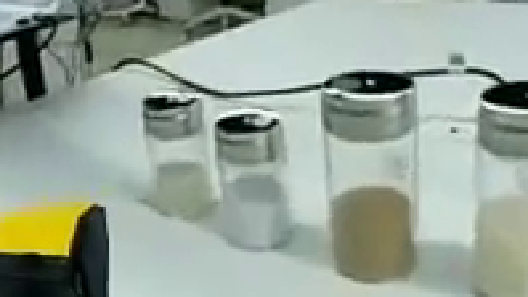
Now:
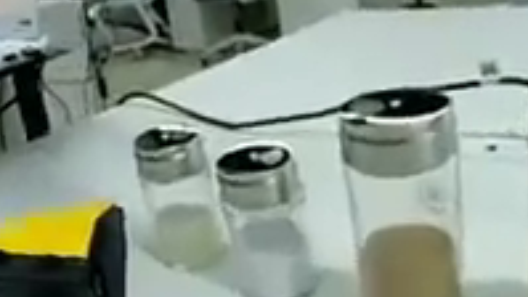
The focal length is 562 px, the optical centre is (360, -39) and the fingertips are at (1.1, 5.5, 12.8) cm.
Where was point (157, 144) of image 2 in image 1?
[162, 106]
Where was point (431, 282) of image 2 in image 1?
[390, 237]
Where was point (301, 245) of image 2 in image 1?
[282, 199]
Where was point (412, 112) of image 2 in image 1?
[383, 90]
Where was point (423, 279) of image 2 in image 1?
[383, 234]
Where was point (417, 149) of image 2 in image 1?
[385, 122]
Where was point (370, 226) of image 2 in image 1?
[342, 186]
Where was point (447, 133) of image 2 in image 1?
[409, 111]
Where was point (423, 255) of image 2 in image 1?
[384, 214]
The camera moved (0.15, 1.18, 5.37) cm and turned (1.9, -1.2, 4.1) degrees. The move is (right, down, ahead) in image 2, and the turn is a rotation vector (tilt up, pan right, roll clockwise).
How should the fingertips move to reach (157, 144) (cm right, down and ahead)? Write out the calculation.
Same point in image 1: (162, 106)
Lens distortion: too large to triangulate
Depth by eye: about 31.8 cm
Right of the camera: about -12.5 cm
Down from the camera: about 11.3 cm
Offset = (right, down, depth) - fingertips = (-12.5, 11.3, 31.8) - (1.1, 5.5, 12.8) = (-13.6, 5.8, 19.0) cm
Between the fingers? no
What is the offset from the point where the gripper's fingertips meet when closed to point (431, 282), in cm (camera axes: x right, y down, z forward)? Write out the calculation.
Same point in image 1: (390, 237)
Lens distortion: too large to triangulate
Depth by eye: about 24.0 cm
Right of the camera: about 3.4 cm
Down from the camera: about 15.7 cm
Offset = (right, down, depth) - fingertips = (3.4, 15.7, 24.0) - (1.1, 5.5, 12.8) = (2.3, 10.2, 11.2) cm
Between the fingers? no
